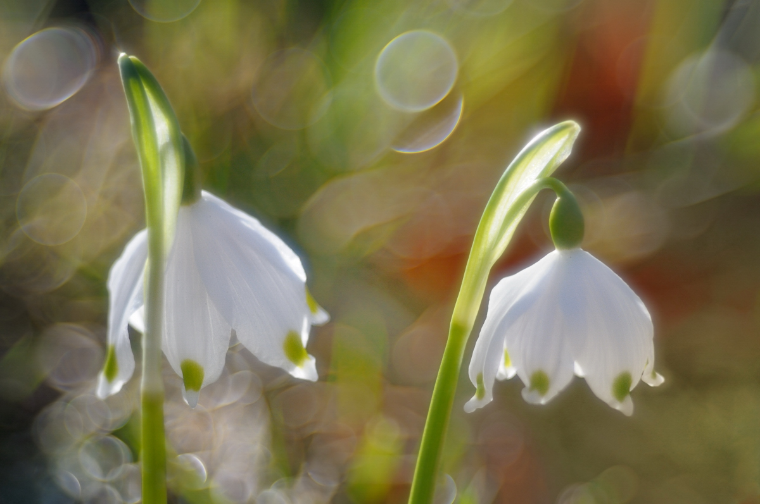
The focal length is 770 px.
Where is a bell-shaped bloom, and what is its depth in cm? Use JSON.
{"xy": [213, 298], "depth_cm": 8.7}
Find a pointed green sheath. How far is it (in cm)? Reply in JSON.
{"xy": [510, 212], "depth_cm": 8.5}
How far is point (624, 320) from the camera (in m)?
0.088
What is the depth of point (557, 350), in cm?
8.9
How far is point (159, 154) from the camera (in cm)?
7.9
